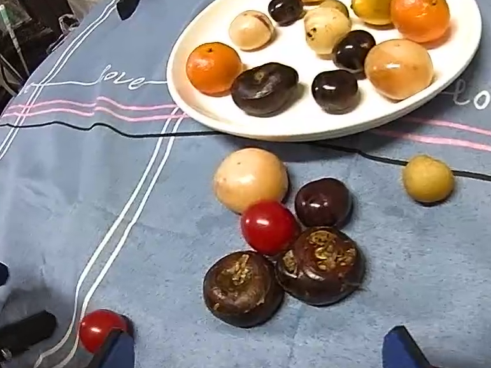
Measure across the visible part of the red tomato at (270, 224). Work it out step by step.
Actual size: about 2.8 cm
Endpoints: (248, 243), (288, 210)
Apparent size = sqrt((288 - 248)^2 + (243 - 210)^2) = 52 px
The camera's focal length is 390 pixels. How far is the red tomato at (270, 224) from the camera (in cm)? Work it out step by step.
Distance from the camera = focal length * actual size / apparent size = 390 * 2.8 / 52 = 21.0 cm
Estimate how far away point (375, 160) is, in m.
0.232
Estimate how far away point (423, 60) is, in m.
0.215
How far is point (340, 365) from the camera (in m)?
0.180
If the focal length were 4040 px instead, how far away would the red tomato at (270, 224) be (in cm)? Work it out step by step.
Distance from the camera = focal length * actual size / apparent size = 4040 * 2.8 / 52 = 217.5 cm
